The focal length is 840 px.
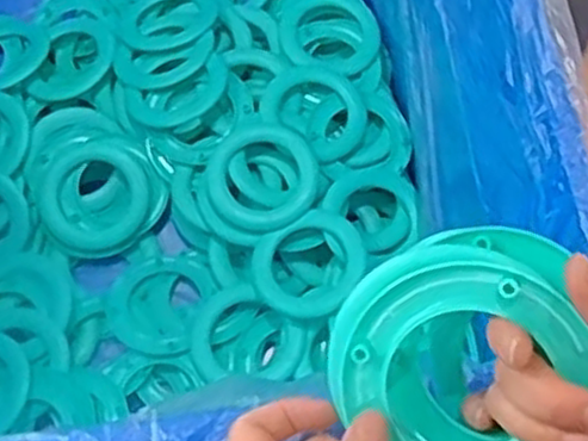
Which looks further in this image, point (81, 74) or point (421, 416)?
point (81, 74)

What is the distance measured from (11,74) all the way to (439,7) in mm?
471

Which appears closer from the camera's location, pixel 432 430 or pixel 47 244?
pixel 432 430

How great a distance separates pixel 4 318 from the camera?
0.808 m

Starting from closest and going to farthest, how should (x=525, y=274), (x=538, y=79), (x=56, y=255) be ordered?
(x=525, y=274), (x=538, y=79), (x=56, y=255)

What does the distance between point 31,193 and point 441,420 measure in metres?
0.580

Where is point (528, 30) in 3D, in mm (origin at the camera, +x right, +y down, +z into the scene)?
(143, -116, 509)

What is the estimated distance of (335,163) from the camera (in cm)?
83.3

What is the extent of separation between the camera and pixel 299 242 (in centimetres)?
80.3

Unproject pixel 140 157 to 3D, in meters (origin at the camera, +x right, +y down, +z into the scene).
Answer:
(-0.153, -0.062, 0.850)

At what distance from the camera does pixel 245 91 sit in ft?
2.824

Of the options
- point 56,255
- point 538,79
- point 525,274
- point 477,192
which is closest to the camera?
point 525,274

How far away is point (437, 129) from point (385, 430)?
0.438m

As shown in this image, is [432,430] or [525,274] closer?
[525,274]

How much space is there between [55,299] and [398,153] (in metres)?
0.366

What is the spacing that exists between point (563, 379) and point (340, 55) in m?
0.633

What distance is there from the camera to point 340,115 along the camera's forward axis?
0.863 metres

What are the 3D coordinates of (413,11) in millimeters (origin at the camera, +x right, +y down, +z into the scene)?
(107, -187, 750)

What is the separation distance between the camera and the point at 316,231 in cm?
79.6

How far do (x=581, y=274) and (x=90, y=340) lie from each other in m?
0.585

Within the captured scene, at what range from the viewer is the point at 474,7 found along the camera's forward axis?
0.598 m

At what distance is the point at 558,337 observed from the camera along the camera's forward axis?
0.325 metres

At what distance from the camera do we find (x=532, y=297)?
325 mm
